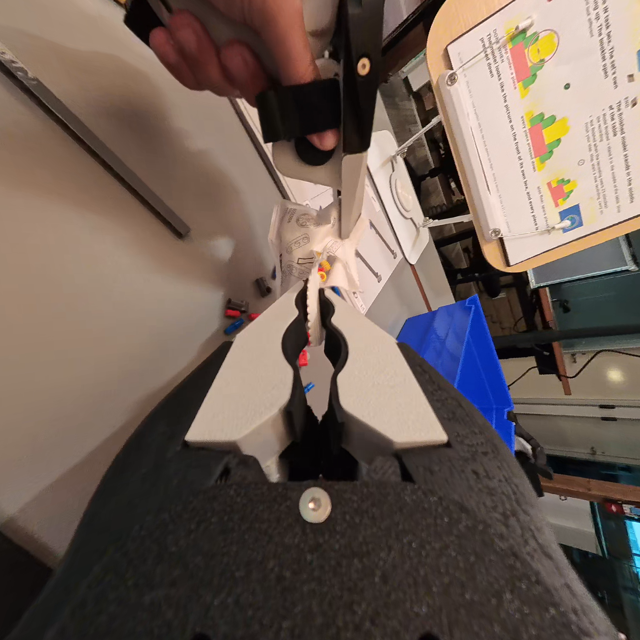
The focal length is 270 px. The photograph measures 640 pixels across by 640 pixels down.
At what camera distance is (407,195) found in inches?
19.66

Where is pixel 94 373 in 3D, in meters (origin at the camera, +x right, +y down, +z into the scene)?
(-0.116, 0.028, 0.139)

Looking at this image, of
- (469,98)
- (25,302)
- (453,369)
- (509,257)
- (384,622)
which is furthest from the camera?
(509,257)

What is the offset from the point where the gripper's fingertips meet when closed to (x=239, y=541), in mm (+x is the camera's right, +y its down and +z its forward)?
(-13, 52, -107)

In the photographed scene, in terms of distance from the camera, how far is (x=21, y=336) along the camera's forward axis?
0.122m

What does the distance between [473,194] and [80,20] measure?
406mm

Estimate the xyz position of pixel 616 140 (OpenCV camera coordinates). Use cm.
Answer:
(35.3, -21.3, 31.9)

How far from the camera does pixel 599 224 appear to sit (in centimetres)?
35.5

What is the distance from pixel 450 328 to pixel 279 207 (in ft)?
0.863

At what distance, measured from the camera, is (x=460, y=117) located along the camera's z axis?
1.053 feet

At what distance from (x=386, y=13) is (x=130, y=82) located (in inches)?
13.07

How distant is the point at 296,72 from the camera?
13.1 cm

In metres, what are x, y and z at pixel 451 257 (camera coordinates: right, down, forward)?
(1.386, -0.653, 2.822)

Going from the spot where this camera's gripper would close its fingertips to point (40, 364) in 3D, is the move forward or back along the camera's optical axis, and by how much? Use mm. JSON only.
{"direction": "back", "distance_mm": 27}

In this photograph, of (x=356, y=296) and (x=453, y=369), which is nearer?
(x=453, y=369)

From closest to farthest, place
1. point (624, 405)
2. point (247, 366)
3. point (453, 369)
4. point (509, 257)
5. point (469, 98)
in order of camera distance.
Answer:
point (247, 366), point (453, 369), point (469, 98), point (509, 257), point (624, 405)

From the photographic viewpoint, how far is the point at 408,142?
1.456 ft

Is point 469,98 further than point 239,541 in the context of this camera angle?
Yes

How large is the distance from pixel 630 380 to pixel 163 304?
532.1 cm

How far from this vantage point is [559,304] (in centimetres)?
224.6

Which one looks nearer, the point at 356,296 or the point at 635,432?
the point at 356,296

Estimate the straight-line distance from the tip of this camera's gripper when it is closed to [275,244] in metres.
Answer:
0.045

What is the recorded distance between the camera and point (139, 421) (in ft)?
0.489

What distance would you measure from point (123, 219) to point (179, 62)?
89 millimetres

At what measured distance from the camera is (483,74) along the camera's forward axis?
314 mm

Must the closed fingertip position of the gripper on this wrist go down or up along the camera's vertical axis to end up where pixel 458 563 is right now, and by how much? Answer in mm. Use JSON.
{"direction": "down", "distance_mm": 54}

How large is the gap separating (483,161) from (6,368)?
0.473 metres
